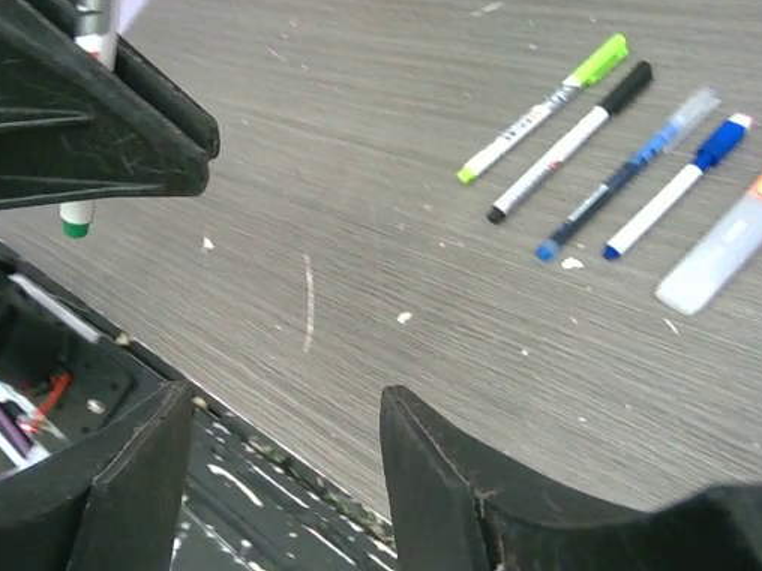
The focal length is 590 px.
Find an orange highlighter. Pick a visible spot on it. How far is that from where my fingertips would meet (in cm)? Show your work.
Where the fingertips would meet: at (284, 396), depth ≈ 14.9 cm
Orange highlighter: at (753, 221), depth ≈ 30.8 cm
Forward = object depth − fingertip depth = 30.8 − 14.9 = 15.9 cm
Right of the fingertips ≈ 24.5 cm
Down from the fingertips ≈ -7.3 cm
Distance = √(forward² + right² + down²) = √(15.9² + 24.5² + (-7.3)²) = 30.1 cm
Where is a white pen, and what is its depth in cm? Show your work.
Pixel: (629, 87)
Edge pixels: (491, 220), (650, 68)
Apparent size = √((650 − 491)² + (220 − 68)²) = 220 px
Physical size ≈ 14.0 cm
Distance = focal length × physical size / apparent size = 590 × 14.0 / 220 = 37.5 cm
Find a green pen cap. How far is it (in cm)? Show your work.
Pixel: (609, 56)
Edge pixels: (580, 82), (626, 40)
Apparent size = √((626 − 580)² + (82 − 40)²) = 62 px
Physical size ≈ 4.0 cm
Distance = focal length × physical size / apparent size = 590 × 4.0 / 62 = 38.1 cm
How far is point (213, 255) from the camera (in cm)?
48.7
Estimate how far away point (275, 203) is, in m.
0.480
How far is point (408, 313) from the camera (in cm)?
38.9
